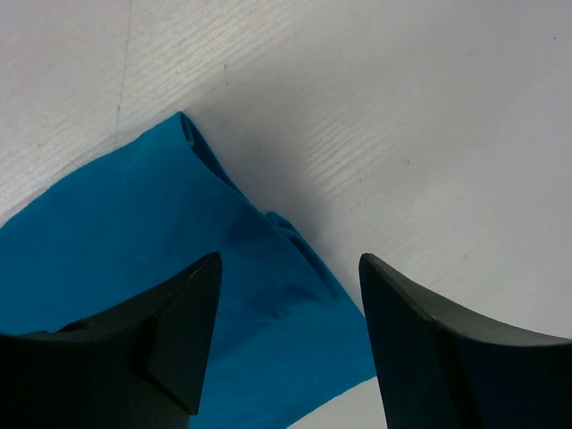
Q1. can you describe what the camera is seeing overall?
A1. a piece of blue fabric is lying on a pale, greyish surface with a few small specks on it. two dark gripper fingers reach in from the bottom left and bottom right, and the lighting is fairly dim.

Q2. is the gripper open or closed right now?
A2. it's open, with a gap between the two fingers.

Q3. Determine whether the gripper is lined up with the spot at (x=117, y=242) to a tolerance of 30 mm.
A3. no

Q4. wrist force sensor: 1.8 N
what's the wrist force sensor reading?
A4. 1.8 N

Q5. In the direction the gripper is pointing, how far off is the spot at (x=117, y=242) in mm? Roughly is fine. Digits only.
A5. 12

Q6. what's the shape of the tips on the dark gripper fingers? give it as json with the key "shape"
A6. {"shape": "rounded"}

